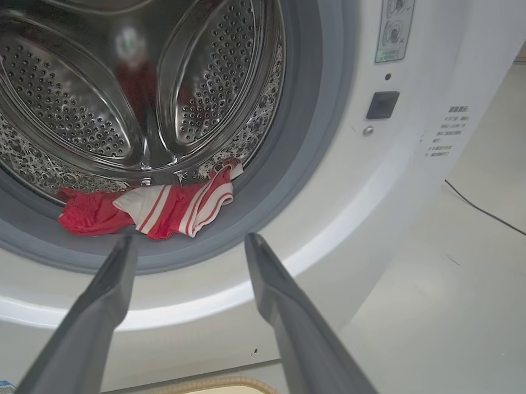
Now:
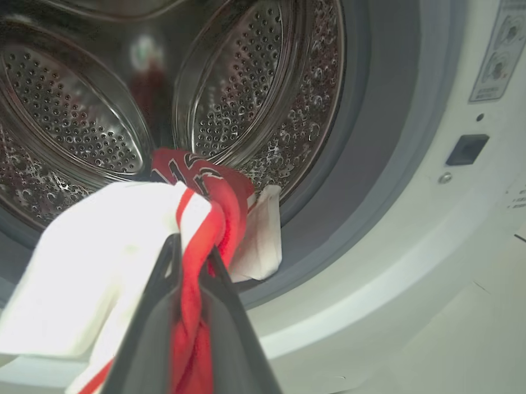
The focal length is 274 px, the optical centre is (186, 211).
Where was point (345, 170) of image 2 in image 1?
[286, 127]
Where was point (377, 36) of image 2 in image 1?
[298, 13]
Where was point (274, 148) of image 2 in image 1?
[249, 130]
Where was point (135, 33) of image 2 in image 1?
[119, 24]
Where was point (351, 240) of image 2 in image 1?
[297, 190]
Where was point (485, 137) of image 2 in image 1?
[396, 93]
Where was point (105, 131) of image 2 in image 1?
[94, 118]
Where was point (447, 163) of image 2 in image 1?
[367, 117]
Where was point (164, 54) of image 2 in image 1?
[146, 43]
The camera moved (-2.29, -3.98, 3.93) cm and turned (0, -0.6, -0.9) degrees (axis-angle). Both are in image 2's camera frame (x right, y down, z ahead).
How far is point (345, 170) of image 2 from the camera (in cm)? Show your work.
Same point in image 1: (286, 127)
Lens distortion: small
With the camera's turn undone = (286, 127) rotated by (0, 0.6, 0.9) degrees = (291, 128)
Parallax in x = 291 - 345 = -54 px
Pixels from centre = 291 - 186 = 105 px
Depth = (focal length * move right - pixels from centre * move ahead) / parallax = (274 * (-2.29) - 105 * 3.93) / (-54) = (-627.46 - 412.65) / (-54) = -1040.11 / (-54) = 19.3 cm
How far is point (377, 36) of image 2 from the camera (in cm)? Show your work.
Same point in image 1: (298, 13)
Lens distortion: too large to triangulate
Estimated depth: about 14.3 cm
